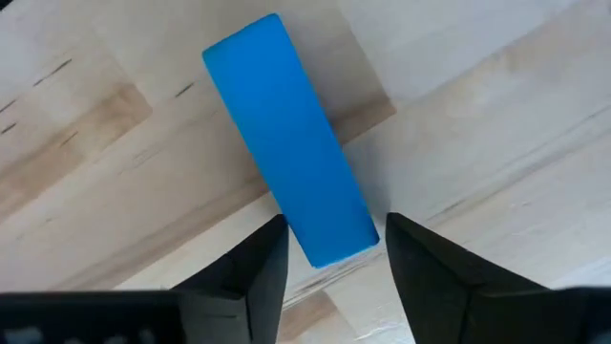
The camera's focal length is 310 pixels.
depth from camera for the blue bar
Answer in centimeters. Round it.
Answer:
9
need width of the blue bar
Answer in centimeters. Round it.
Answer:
2
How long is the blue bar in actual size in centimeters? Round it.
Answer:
7
